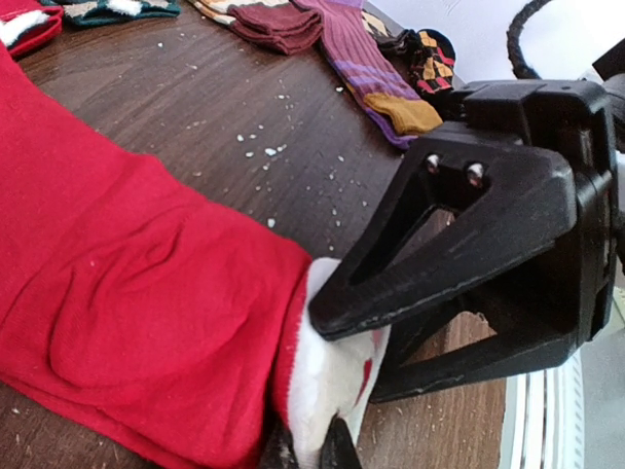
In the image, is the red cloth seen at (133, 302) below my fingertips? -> no
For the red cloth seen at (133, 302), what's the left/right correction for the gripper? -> 4.8 cm to the left
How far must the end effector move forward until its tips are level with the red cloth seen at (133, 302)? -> 0.9 cm
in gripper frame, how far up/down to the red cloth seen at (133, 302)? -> 3.9 cm up
